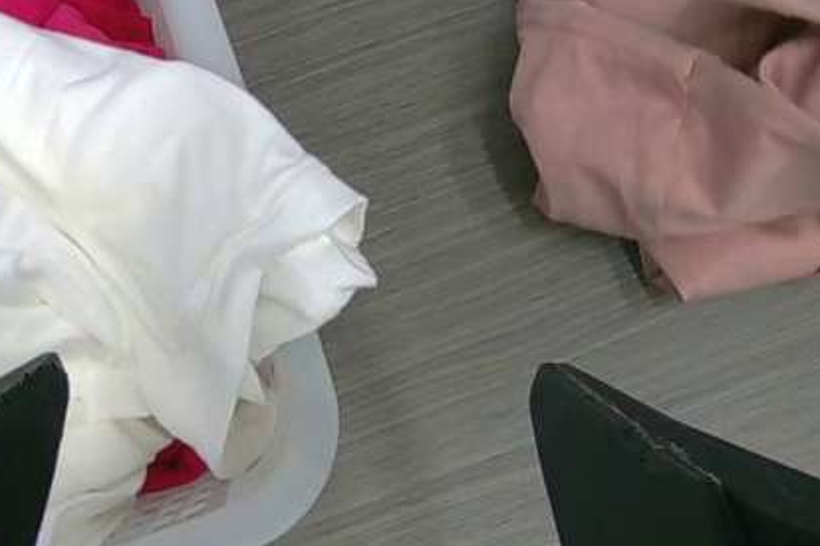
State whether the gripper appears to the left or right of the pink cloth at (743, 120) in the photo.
left
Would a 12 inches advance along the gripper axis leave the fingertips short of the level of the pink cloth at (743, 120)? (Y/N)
N
